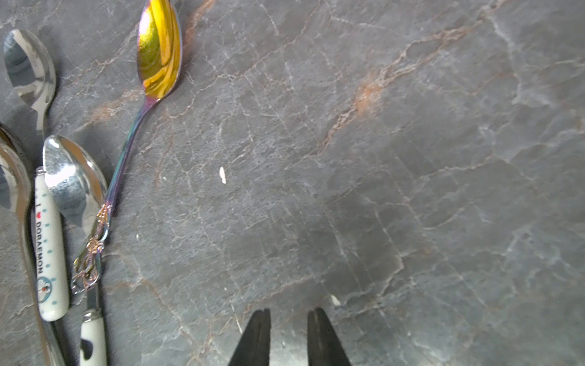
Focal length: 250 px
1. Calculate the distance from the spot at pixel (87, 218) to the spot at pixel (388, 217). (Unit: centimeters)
about 17.4 centimeters
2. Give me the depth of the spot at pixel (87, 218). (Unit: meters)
about 0.152 meters
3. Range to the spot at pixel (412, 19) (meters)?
about 0.124 meters
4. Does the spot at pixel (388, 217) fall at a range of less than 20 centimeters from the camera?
yep
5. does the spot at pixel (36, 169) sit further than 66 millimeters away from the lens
yep
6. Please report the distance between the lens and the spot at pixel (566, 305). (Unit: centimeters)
about 10.1 centimeters
